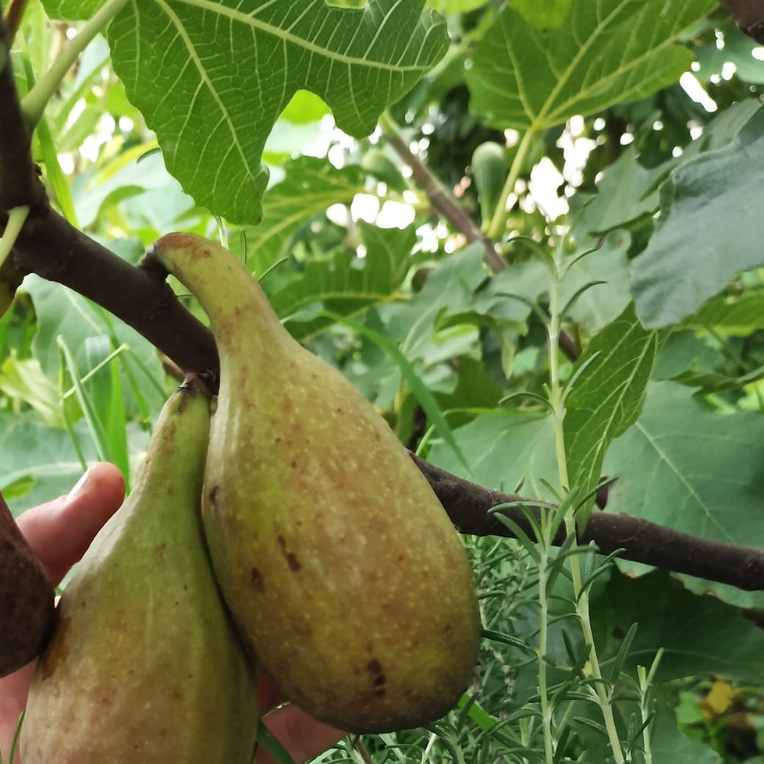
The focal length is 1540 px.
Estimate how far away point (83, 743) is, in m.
0.348
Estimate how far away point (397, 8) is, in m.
0.405
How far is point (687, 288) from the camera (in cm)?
33.4
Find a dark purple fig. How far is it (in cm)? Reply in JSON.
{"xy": [1, 546], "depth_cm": 35.9}
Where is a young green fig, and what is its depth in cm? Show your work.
Position in the image: (324, 522)
Opposite edges: (183, 233), (413, 725)
Apparent size = sqrt((413 - 183)**2 + (725 - 233)**2) = 543 px
Physical size ~ 12.3 cm
Distance = focal length * physical size / apparent size = 1540 * 12.3 / 543 = 34.9 cm
